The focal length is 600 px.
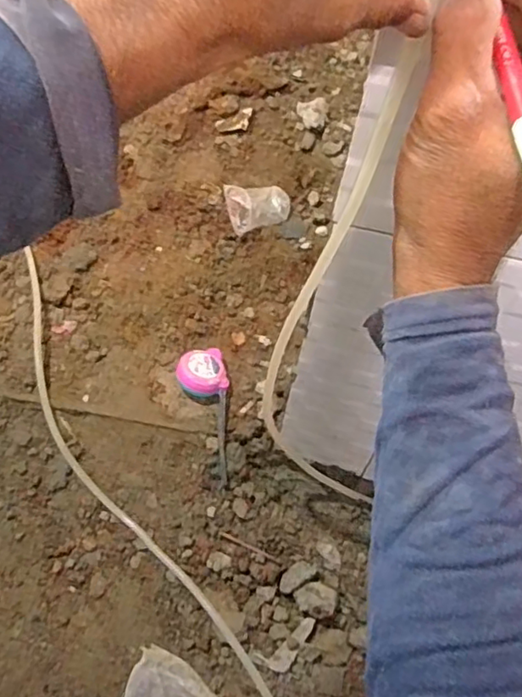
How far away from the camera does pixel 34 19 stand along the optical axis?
203 millimetres

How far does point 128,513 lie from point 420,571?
54.8 centimetres

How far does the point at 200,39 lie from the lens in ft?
0.759

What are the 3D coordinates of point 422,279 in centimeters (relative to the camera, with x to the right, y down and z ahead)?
(7.4, -3.2, 27.6)

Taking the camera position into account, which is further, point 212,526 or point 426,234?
point 212,526

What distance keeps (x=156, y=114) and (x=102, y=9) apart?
2.941ft

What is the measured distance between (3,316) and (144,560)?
0.410m

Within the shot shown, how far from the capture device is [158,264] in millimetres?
945

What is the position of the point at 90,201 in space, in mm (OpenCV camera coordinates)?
(-73, -63, 255)

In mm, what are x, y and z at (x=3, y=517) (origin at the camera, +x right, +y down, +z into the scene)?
(-322, 212, 740)

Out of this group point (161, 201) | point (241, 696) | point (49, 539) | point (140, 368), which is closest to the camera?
point (241, 696)

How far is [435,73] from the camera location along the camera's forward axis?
0.830ft

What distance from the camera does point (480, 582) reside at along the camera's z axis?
26.7 cm

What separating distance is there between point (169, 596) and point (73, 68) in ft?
2.084

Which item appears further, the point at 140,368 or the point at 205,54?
the point at 140,368

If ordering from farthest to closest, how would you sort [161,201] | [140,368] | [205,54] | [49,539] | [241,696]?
1. [161,201]
2. [140,368]
3. [49,539]
4. [241,696]
5. [205,54]

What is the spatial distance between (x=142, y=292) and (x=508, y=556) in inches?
28.81

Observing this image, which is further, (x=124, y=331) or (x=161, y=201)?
(x=161, y=201)

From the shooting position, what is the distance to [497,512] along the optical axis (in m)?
0.270

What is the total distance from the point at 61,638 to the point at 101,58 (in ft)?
2.190

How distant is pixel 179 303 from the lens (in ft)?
2.961

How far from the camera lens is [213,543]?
730 millimetres

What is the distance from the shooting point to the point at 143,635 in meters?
0.686
